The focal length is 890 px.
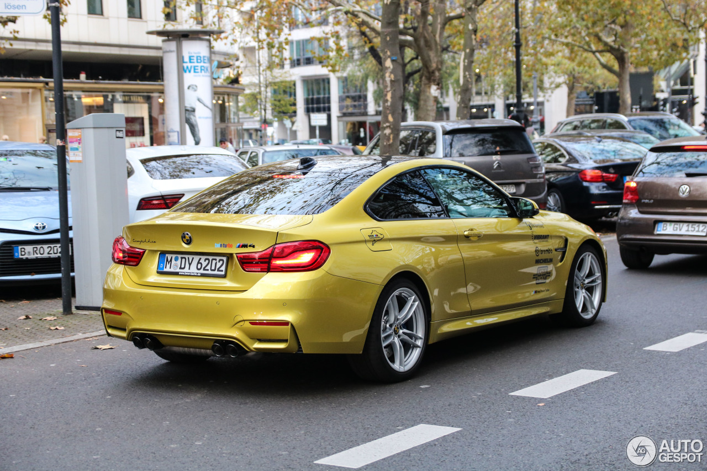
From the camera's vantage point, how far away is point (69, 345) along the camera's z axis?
23.4 feet

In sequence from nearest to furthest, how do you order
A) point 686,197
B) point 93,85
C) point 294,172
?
point 294,172 → point 686,197 → point 93,85

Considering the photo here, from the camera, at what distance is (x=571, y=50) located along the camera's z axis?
41.4m

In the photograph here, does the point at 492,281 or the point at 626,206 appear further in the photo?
the point at 626,206

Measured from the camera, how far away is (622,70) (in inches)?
1543

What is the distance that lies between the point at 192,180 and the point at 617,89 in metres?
70.0

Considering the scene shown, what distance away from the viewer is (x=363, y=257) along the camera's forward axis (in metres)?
5.34

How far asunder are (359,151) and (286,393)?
90.8 feet

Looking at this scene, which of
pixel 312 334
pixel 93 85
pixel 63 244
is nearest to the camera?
pixel 312 334

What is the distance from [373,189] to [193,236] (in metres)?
1.20

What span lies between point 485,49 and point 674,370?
1622 inches

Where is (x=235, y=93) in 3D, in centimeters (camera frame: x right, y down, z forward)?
(-469, -565, 3550)

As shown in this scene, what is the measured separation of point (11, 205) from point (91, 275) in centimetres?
181

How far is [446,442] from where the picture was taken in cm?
445

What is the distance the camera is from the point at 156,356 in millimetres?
6676

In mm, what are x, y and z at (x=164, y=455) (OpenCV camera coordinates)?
(-912, 1065, 4312)

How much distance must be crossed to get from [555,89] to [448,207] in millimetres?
68203

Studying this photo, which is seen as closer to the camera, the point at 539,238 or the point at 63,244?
the point at 539,238

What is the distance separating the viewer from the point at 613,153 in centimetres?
1541

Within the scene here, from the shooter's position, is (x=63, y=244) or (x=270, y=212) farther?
(x=63, y=244)

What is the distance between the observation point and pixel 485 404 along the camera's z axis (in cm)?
516

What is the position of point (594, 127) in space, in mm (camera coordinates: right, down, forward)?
(6415, -2887, 23797)

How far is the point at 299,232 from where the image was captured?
5141 mm
